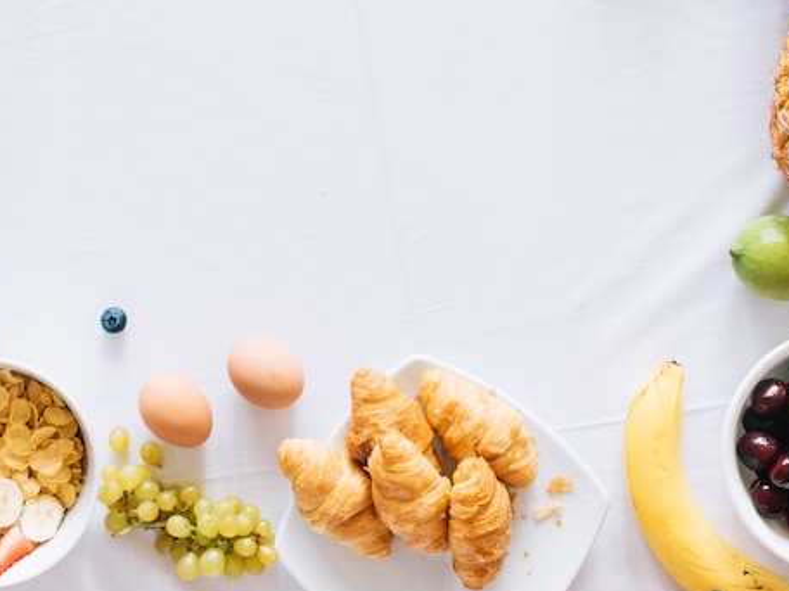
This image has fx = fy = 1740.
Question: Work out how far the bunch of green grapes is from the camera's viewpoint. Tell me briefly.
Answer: Roughly 1.2 meters from the viewpoint.

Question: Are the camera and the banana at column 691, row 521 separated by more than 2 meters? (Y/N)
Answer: N

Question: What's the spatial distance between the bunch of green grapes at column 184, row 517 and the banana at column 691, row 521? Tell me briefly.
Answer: Roughly 0.3 meters in a straight line.

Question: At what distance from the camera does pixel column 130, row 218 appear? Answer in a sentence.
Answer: It's about 1.2 meters away.

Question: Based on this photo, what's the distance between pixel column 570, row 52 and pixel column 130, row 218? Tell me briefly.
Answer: ~0.3 meters

